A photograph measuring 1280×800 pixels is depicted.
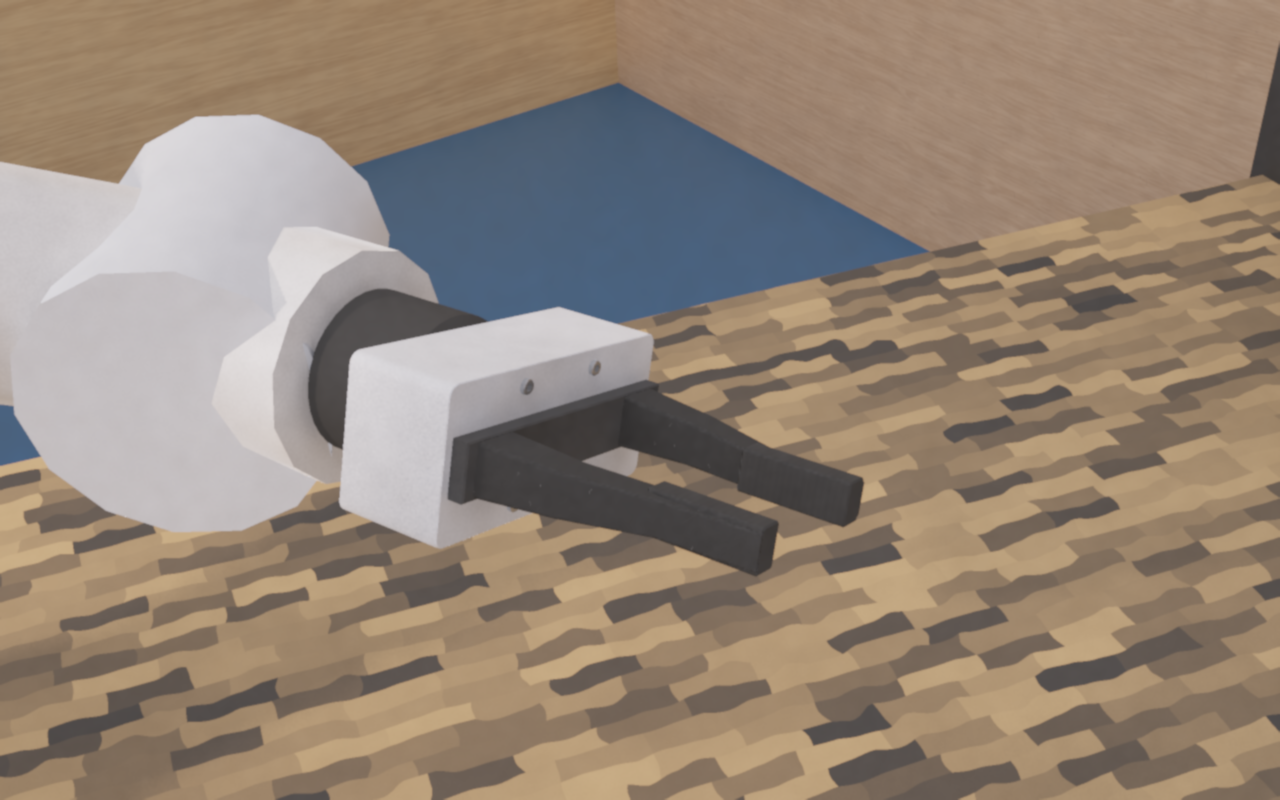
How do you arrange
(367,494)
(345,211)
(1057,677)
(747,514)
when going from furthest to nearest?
(1057,677) > (345,211) > (367,494) > (747,514)

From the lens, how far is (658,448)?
464mm

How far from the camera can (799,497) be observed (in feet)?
1.417

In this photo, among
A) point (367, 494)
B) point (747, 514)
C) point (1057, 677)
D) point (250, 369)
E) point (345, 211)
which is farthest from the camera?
point (1057, 677)

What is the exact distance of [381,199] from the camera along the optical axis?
3040 millimetres

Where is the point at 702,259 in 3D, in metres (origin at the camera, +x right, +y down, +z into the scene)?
(0.117, -0.264, 2.794)

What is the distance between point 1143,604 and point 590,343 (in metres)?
0.383

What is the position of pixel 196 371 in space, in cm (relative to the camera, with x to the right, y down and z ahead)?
(-14.0, -0.9, 47.0)

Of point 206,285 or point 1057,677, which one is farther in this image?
point 1057,677

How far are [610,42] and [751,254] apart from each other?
87.1 cm

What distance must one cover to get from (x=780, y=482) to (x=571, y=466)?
6.7cm

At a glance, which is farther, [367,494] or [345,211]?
[345,211]

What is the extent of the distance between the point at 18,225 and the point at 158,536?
0.352 m

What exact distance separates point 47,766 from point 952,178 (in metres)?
2.240

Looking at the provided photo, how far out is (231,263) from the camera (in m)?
0.464

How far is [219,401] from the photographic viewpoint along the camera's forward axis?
47.5 centimetres

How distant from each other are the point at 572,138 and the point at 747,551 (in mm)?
2932

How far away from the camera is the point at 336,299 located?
18.54 inches

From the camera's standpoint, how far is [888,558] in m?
0.753

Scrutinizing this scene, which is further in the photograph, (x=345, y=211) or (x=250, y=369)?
(x=345, y=211)

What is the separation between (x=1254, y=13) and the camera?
6.725 ft

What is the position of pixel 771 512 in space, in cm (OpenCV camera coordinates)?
(6.9, 5.9, 78.6)

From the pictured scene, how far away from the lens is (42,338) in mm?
464
